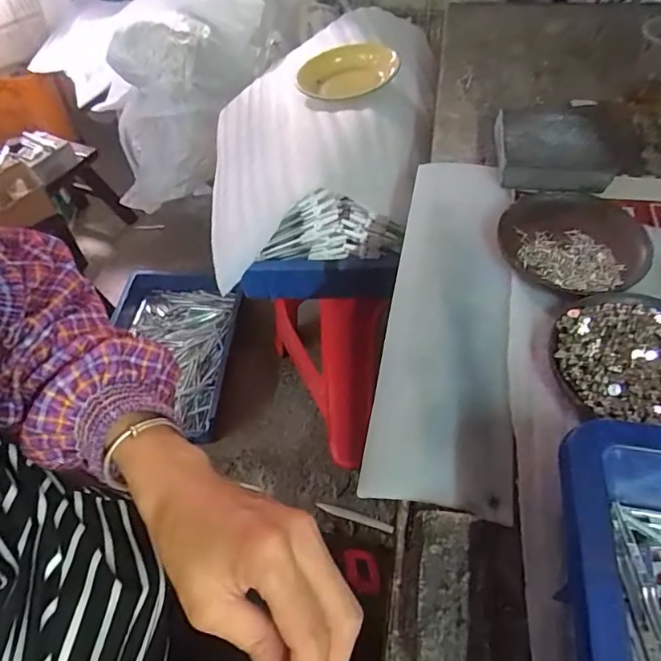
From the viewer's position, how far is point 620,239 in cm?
41.5

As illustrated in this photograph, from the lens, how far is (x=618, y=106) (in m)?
0.57

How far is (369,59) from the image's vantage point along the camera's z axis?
0.67m

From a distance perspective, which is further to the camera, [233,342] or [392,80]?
[233,342]

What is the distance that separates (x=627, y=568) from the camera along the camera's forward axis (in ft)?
0.84

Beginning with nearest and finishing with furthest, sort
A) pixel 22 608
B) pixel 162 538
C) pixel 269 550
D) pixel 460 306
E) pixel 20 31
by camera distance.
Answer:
pixel 269 550, pixel 162 538, pixel 22 608, pixel 460 306, pixel 20 31

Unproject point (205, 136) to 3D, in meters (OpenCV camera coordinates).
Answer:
(-0.246, -0.382, 0.984)

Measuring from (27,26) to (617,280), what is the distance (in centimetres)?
166.2

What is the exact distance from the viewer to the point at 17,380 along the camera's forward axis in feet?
1.06

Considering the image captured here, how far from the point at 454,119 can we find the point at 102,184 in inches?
42.91

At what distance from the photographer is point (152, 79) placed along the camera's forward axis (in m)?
0.95

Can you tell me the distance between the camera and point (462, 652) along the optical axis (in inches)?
9.64

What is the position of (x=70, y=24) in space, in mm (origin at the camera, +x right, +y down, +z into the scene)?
(-733, -865, 1409)

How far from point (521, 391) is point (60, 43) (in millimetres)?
1594

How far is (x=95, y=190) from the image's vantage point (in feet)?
4.39

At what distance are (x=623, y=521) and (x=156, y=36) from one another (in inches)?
41.18

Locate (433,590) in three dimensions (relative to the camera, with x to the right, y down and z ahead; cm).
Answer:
(5.4, 13.5, 26.0)

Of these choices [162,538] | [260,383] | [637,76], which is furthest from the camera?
[260,383]

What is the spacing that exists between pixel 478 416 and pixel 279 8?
1041mm

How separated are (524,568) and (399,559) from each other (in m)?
0.07

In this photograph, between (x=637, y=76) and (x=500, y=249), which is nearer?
(x=500, y=249)

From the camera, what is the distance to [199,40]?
90.6 centimetres

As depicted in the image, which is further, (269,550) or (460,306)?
(460,306)
